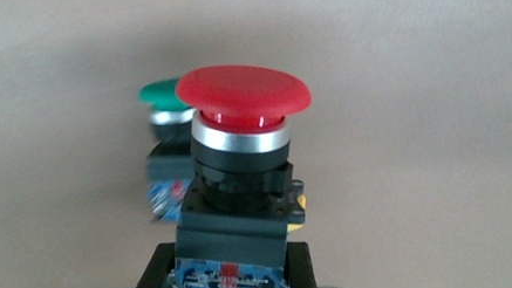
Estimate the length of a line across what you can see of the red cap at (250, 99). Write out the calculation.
Real size ≈ 3.7 cm
Edge pixels: (182, 99), (309, 99)
Size in pixels = 309 - 182 = 127 px
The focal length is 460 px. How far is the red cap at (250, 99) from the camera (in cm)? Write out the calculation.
Distance from the camera = focal length · real size / size in pixels = 460 · 3.7 / 127 = 13.4 cm
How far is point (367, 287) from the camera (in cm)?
29.2
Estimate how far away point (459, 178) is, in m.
0.273
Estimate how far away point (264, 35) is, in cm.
26.4
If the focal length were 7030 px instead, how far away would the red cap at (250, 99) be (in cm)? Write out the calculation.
Distance from the camera = focal length · real size / size in pixels = 7030 · 3.7 / 127 = 204.8 cm
